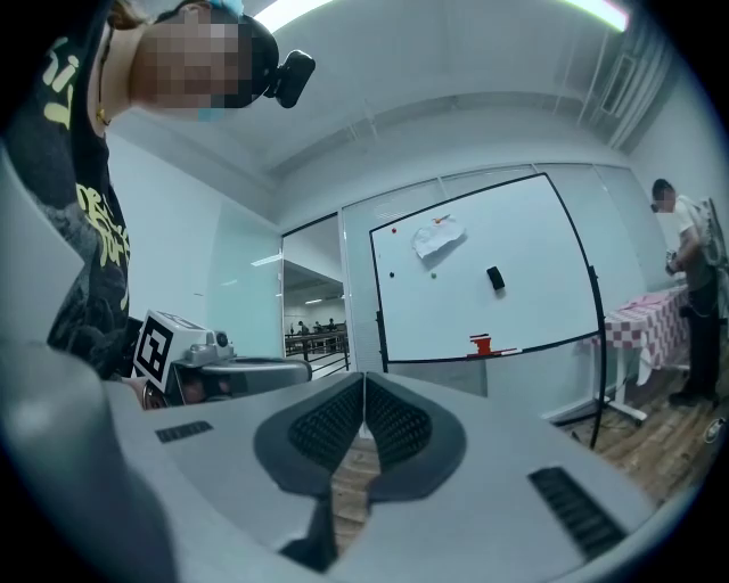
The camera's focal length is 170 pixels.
**Depth reading at the whiteboard seen at [478, 274]? (Unit: m) Return JSON.**
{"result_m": 0.75}

**Could you figure out which of the spot at pixel [267, 231] and the spot at pixel [209, 239] is farther away? Return JSON.**
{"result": "spot at pixel [267, 231]"}

**Determine the distance from the spot at pixel [467, 387] to the whiteboard seen at [478, 274]. (Unit: m) Return JSON.**
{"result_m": 0.89}

**Tell which is farther away: the spot at pixel [467, 387] or the spot at pixel [381, 132]. Return JSON.**
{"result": "spot at pixel [381, 132]"}

**Which of the spot at pixel [489, 256] and the spot at pixel [361, 235] is at the front, depth-wise? Return JSON.**
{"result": "spot at pixel [489, 256]"}

**Could you work out the distance between the spot at pixel [267, 231] and the spot at pixel [489, 256]? (Unit: m) Return JSON.**
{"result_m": 2.13}

**The spot at pixel [260, 293] to the spot at pixel [381, 132], how far? (Unit: m) Return JSON.**
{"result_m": 2.41}

